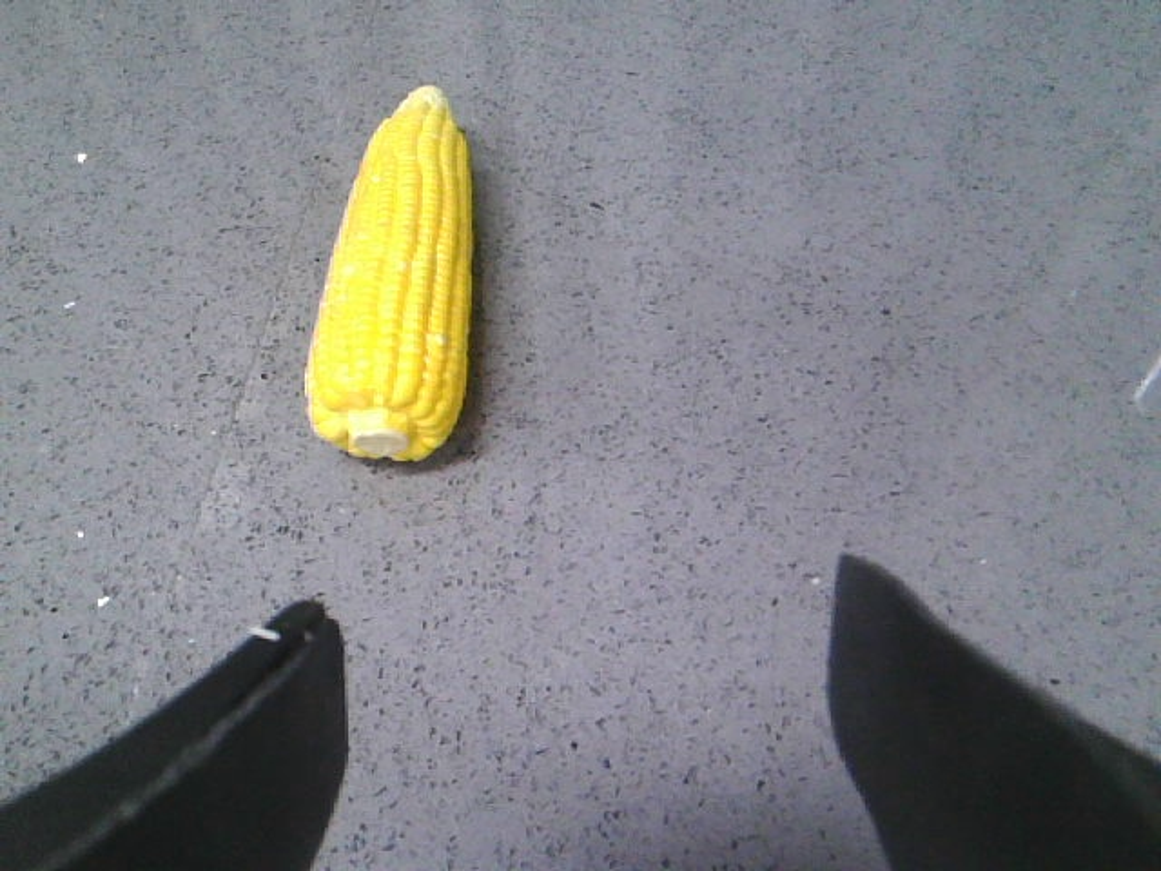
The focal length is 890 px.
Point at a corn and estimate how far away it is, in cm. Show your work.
Location: (389, 345)
Edges: (332, 258), (470, 286)
Apparent span = √((470 − 332)² + (286 − 258)²) = 141 px
Physical span ≈ 4.8 cm
Depth = focal length × physical span / apparent span = 890 × 4.8 / 141 = 30.3 cm
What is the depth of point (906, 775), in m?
0.096
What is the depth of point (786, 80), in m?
0.433
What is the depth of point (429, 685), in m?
0.262
